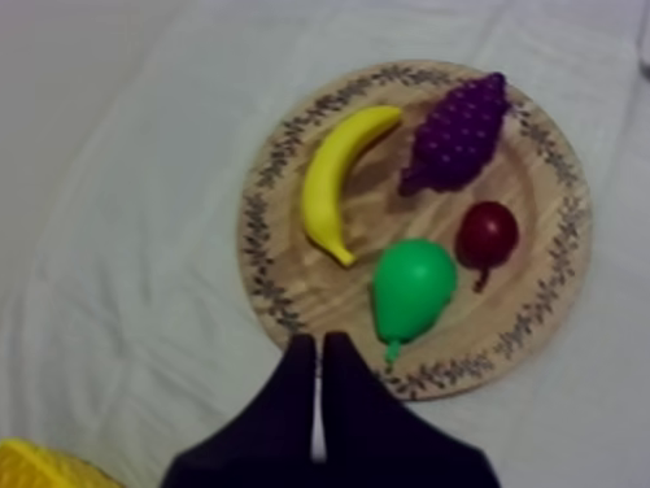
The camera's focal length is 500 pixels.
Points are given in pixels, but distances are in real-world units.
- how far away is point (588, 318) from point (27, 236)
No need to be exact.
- 62 centimetres
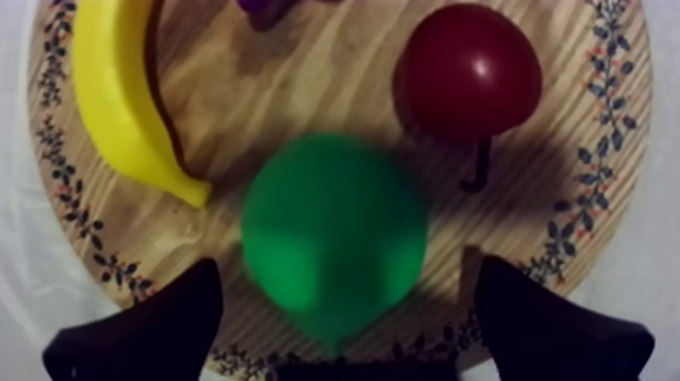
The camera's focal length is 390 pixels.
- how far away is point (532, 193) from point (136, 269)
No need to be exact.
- 20 centimetres
